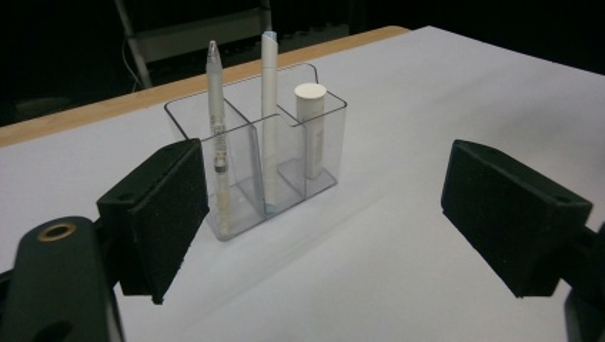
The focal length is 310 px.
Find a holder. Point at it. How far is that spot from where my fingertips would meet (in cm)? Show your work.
Where the fingertips would meet: at (330, 188), depth ≈ 11.2 cm
Holder: at (298, 187), depth ≈ 26.8 cm
Ahead = object depth - fingertip depth = 26.8 - 11.2 = 15.6 cm
Right of the fingertips ≈ -1.3 cm
Down from the fingertips ≈ 0.8 cm
Total distance = sqrt(ahead^2 + right^2 + down^2) = sqrt(15.6^2 + (-1.3)^2 + 0.8^2) = 15.7 cm
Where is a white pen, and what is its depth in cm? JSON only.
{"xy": [213, 61], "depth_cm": 22.5}
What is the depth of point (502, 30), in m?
0.831
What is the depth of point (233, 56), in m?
2.243
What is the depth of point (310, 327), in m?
0.201
